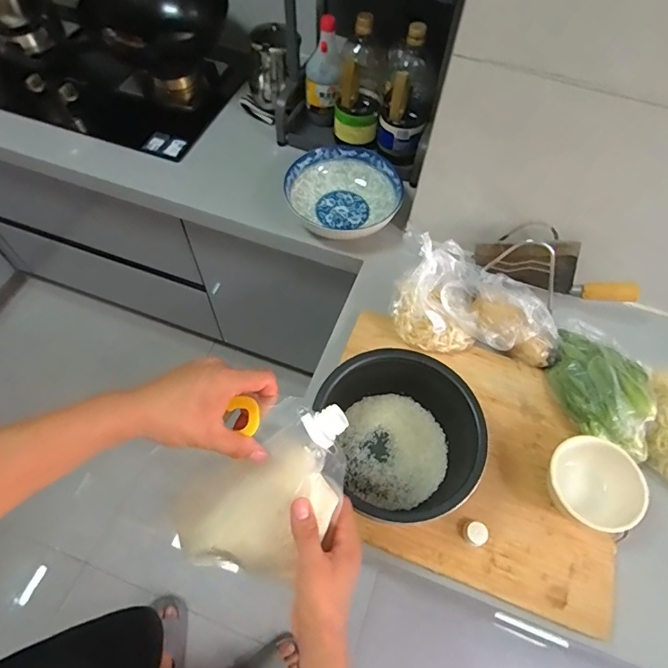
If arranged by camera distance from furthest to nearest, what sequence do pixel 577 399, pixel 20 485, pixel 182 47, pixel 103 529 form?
pixel 103 529 > pixel 182 47 > pixel 577 399 > pixel 20 485

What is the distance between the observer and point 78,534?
1353 millimetres

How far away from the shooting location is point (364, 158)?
0.971 metres

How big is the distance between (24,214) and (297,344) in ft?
3.155

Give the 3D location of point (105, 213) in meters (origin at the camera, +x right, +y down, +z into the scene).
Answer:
(-0.816, -0.431, 1.630)

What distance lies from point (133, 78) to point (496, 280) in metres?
1.005

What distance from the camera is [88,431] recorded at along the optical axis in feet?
1.239

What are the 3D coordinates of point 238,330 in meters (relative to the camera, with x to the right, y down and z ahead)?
(-0.325, -0.011, 1.559)

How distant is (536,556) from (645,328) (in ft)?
1.677

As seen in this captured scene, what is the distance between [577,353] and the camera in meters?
0.746

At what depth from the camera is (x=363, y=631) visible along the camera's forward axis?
124.5 centimetres

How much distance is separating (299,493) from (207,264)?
3.729 feet

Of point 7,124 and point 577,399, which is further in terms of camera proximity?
point 7,124

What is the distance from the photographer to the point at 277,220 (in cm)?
124.5

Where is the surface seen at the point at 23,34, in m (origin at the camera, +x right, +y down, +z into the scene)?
(-0.829, -0.800, 1.217)

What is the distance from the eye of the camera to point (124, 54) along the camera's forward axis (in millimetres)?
1023

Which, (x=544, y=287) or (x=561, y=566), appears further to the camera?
(x=544, y=287)

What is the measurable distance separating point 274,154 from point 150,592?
126.6cm

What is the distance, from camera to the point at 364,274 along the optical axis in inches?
34.98

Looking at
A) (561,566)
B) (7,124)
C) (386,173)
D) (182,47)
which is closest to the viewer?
(561,566)

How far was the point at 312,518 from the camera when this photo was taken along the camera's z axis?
429 mm

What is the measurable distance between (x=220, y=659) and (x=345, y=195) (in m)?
1.227
